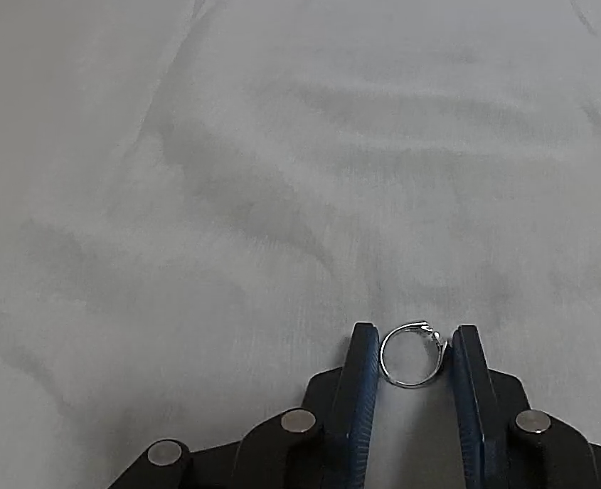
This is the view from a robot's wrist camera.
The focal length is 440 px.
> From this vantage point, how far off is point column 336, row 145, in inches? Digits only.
6.4
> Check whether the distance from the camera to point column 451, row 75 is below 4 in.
No
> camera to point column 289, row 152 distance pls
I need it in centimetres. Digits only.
16.4
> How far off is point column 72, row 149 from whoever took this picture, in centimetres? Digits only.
18.6
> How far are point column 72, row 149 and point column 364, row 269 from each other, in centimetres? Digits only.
15.0
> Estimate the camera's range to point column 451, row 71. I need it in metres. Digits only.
0.180
